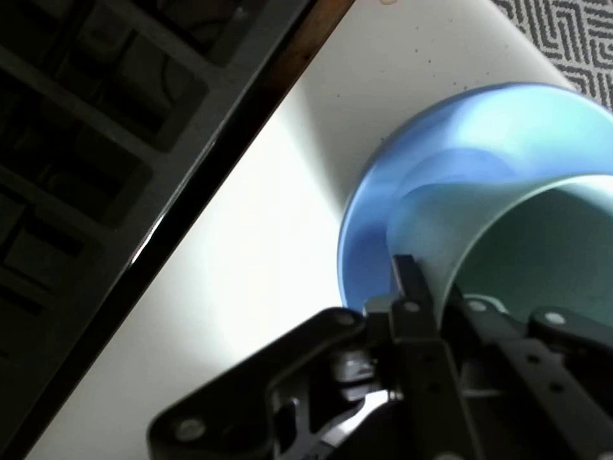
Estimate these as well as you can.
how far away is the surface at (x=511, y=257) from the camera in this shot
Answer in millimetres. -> 214 millimetres
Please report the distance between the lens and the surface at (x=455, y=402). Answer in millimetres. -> 83 millimetres
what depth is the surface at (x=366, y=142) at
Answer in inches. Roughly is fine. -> 11 inches
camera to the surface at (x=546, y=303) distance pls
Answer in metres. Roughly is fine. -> 0.20 metres
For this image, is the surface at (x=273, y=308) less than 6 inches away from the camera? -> no
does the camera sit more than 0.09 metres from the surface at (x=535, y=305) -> yes
